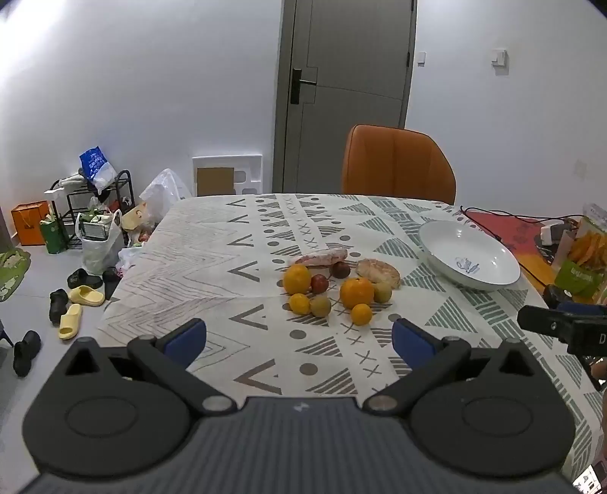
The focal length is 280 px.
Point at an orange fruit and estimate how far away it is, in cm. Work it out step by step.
Pixel: (357, 290)
Endpoints: (355, 278), (357, 304)
Apparent span = sqrt((357 - 355)**2 + (304 - 278)**2) = 26 px
True span ~ 3.1 cm
Distance from the camera = focal length * true span / apparent span = 280 * 3.1 / 26 = 33.4 cm
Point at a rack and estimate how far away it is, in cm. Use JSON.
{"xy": [123, 179], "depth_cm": 157.3}
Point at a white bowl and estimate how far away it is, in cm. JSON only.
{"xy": [469, 256], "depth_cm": 46.6}
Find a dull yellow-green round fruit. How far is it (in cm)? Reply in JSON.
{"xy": [319, 304], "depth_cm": 32.3}
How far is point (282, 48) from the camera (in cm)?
138.0
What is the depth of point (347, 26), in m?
1.334
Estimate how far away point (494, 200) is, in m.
1.022
